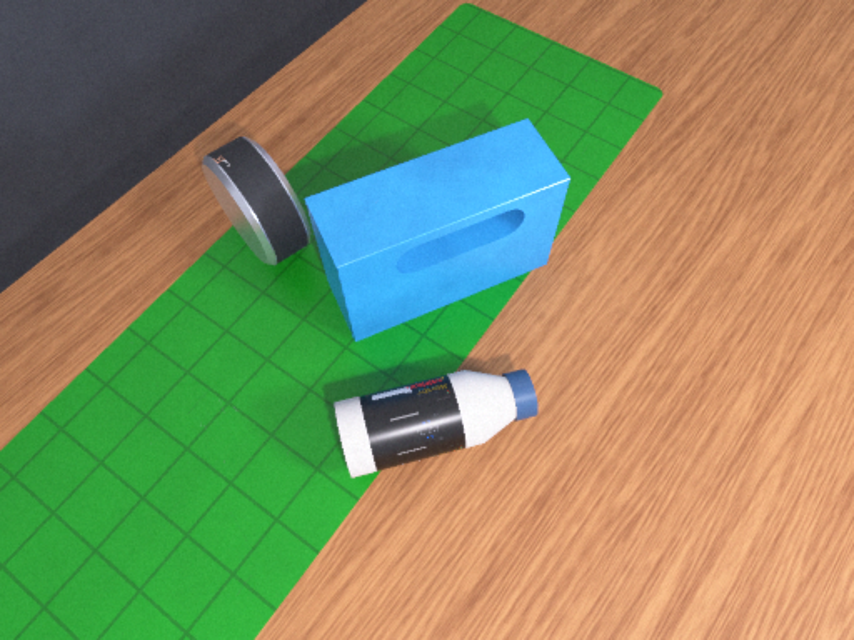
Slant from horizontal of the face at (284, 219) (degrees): 64 deg
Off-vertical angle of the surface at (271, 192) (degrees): 52 deg
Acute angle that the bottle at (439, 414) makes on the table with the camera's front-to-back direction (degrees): 77 deg
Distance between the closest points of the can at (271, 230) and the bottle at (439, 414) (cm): 11.0 cm
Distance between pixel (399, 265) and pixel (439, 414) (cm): 9.4 cm
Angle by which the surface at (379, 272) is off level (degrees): 90 deg
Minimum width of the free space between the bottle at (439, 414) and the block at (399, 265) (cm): 5.0 cm
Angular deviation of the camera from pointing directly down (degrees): 28 deg
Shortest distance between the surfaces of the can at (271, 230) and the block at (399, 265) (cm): 1.6 cm
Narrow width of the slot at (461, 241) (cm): 2.7 cm
